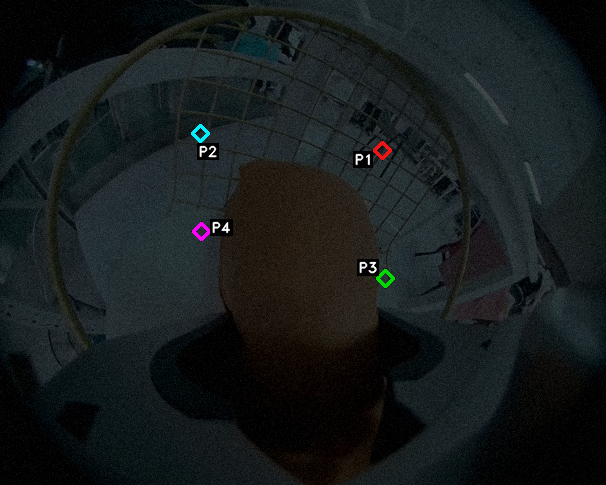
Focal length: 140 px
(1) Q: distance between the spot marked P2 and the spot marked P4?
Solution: Looks like 0.978 m.
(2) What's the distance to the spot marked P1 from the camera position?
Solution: It's 0.191 m away.
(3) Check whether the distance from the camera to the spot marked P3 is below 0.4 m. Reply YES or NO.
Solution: YES
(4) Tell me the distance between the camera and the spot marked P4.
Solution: Maybe 0.163 m.
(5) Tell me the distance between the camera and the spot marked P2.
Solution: Estimated at 0.649 m.
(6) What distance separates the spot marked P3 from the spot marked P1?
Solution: The distance is about 0.227 m.
